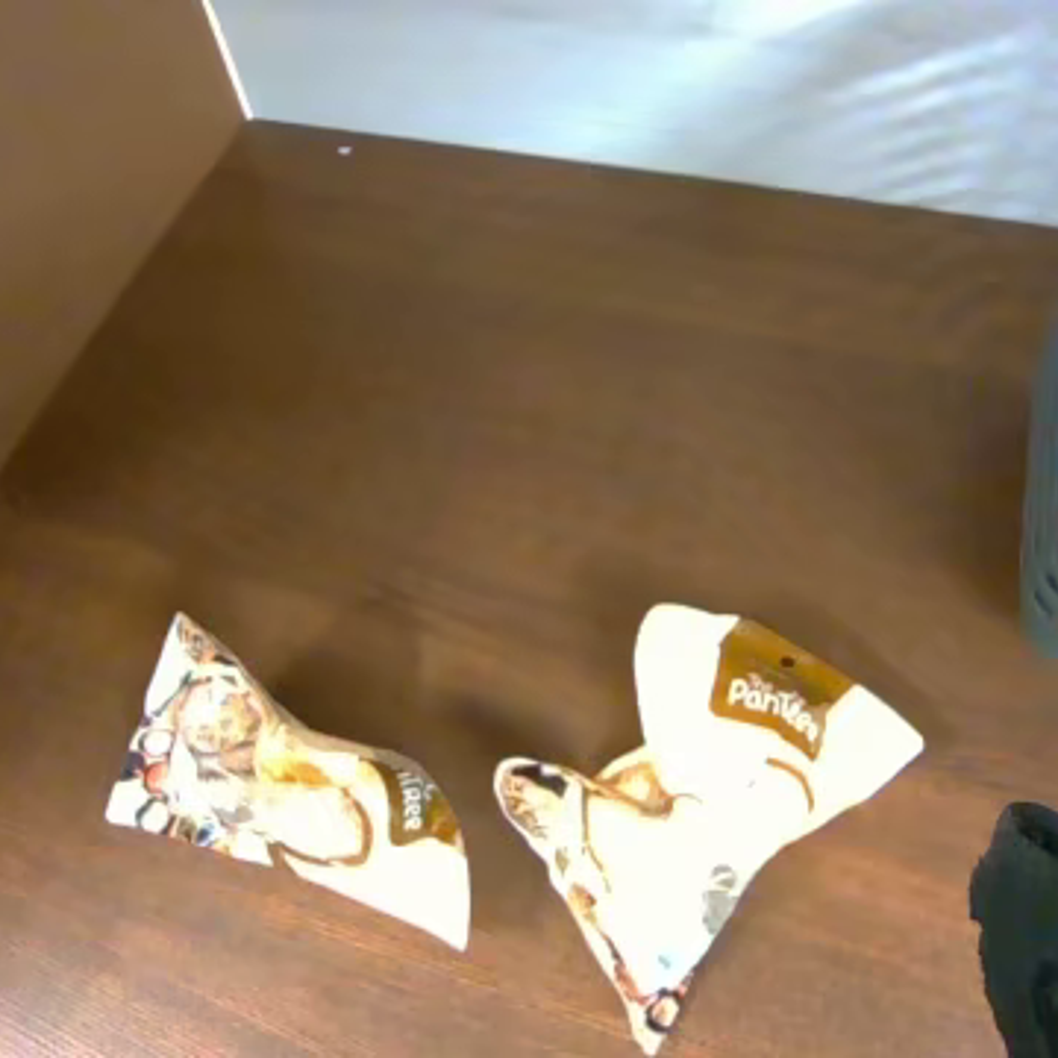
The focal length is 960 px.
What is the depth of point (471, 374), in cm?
67.3
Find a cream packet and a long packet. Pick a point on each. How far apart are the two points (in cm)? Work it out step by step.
Cream packet: pixel (245, 783), depth ≈ 48.7 cm
Long packet: pixel (774, 747), depth ≈ 47.0 cm
Difference across the image ≈ 26.6 cm
Depth difference = 48.7 − 47.0 = 1.7 cm
Total distance = √(difference across the image² + depth difference²) = √(26.6² + 1.7²) = 26.7 cm
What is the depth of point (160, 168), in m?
0.77
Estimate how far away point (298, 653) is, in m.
0.58
